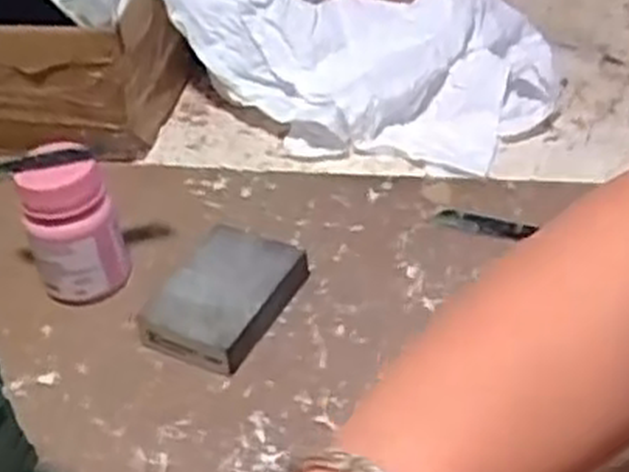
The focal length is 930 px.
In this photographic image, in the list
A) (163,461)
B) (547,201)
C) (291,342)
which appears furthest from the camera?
(547,201)

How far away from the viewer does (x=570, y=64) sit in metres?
0.84

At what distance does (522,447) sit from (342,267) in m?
0.37

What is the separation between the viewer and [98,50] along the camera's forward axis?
2.383 ft

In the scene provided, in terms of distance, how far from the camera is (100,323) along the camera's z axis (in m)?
0.62

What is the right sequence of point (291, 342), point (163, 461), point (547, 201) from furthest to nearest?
point (547, 201), point (291, 342), point (163, 461)

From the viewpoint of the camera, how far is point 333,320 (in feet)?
2.02

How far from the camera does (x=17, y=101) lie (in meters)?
0.77

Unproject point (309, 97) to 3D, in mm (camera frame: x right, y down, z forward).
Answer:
(-4, -121, 802)

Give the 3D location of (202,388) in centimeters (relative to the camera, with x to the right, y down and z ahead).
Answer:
(-6.8, 9.3, 57.3)

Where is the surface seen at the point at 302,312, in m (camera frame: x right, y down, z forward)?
(-0.008, 0.051, 0.622)

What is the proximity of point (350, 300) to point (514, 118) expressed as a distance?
256 mm

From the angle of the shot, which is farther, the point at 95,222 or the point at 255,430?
the point at 95,222

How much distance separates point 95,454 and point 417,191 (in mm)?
302

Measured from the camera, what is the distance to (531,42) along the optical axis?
2.729ft

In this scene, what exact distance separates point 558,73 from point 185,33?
13.37 inches

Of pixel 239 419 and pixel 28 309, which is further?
pixel 28 309

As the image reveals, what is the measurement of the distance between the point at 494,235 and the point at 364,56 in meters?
0.25

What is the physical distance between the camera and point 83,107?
76.5 cm

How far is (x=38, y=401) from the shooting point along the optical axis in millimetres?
584

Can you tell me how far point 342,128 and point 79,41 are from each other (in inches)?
8.61

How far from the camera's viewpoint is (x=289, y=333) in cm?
60.6
